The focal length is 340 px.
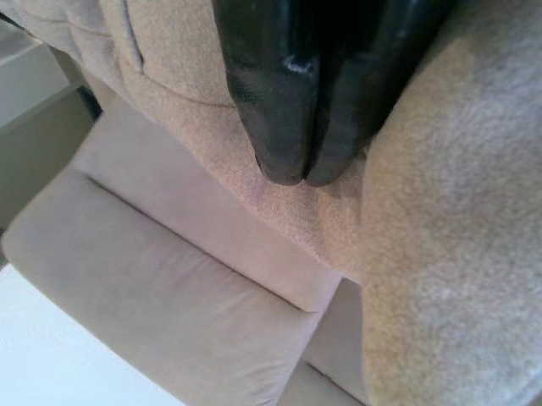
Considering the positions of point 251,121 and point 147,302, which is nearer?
point 251,121

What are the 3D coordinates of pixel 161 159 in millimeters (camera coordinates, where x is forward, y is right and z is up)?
(576, -186, 83)

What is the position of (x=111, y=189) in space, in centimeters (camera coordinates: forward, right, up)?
(59.0, -27.9, 3.2)

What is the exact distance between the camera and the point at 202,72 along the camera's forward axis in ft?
0.290

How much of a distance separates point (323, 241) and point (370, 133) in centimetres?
5.0

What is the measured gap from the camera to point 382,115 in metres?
0.063

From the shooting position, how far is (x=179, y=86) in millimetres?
96

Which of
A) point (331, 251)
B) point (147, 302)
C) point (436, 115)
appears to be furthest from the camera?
point (147, 302)

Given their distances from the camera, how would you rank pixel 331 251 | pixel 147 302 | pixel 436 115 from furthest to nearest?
pixel 147 302 > pixel 331 251 > pixel 436 115

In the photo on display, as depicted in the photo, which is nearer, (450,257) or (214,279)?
(450,257)

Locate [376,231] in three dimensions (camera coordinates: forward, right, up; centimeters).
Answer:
(6.4, 2.0, -0.4)

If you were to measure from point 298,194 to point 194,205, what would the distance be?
48.0 cm

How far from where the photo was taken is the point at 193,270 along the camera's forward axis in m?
0.547

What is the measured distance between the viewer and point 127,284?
540 mm

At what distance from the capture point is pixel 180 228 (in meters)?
0.567

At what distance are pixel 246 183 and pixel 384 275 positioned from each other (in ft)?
0.193

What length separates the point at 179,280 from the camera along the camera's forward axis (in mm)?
542

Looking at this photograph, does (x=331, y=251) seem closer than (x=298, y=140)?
No

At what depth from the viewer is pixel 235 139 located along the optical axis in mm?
103

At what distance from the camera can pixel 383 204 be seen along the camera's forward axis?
0.061 metres

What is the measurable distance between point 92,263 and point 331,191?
55.5cm

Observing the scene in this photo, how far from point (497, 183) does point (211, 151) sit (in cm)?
7.6

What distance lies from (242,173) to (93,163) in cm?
58.4
